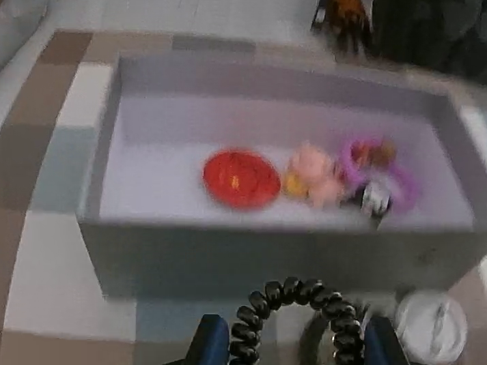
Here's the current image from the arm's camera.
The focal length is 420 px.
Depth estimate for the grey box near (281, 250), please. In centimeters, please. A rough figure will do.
The camera is 16 cm from the grey box near (281, 250).
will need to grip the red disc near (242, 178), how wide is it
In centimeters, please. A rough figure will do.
4 cm
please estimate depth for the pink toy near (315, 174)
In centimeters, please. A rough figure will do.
That's 22 cm.
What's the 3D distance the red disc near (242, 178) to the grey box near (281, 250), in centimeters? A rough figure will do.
Roughly 8 cm.
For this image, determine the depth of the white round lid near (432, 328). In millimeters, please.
Maybe 205 mm.
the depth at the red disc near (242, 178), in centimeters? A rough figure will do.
22 cm.
